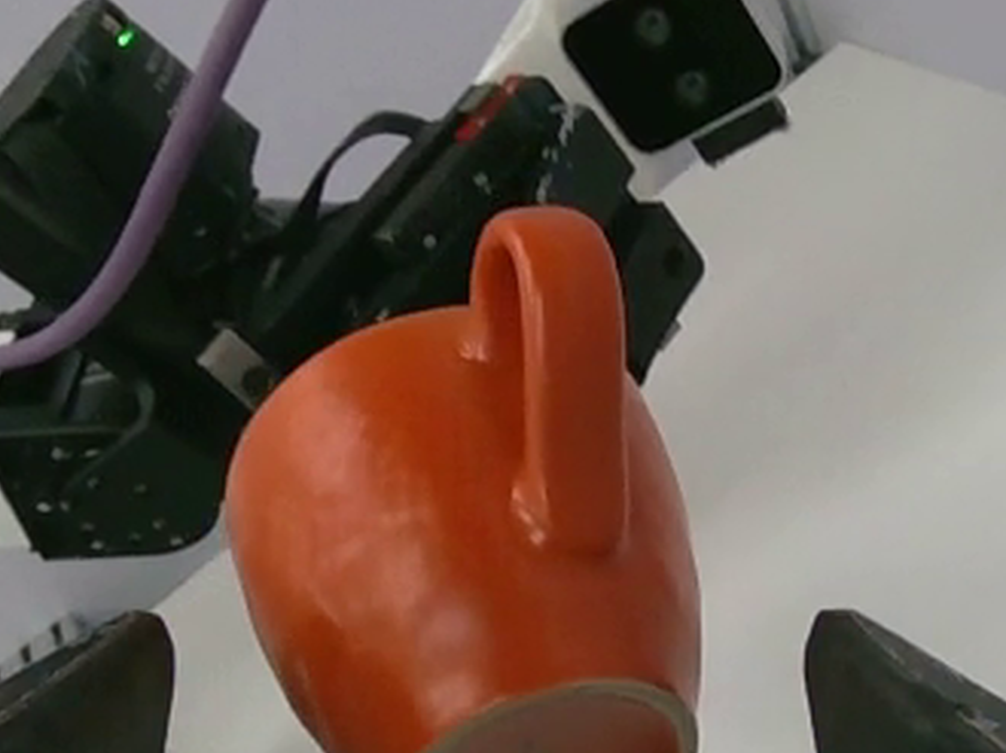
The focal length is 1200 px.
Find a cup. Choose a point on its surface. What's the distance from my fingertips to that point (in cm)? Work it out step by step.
Where the fingertips would meet: at (488, 636), depth ≈ 14.9 cm
Cup: at (458, 556), depth ≈ 13.4 cm
Forward = object depth - fingertip depth = 13.4 - 14.9 = -1.5 cm
Right of the fingertips ≈ -0.3 cm
Down from the fingertips ≈ -1.1 cm
Straight-line distance = sqrt(forward^2 + right^2 + down^2) = sqrt((-1.5)^2 + (-0.3)^2 + (-1.1)^2) = 1.9 cm
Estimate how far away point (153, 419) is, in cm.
32.1
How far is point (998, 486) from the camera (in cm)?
60.5
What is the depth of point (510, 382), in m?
0.15
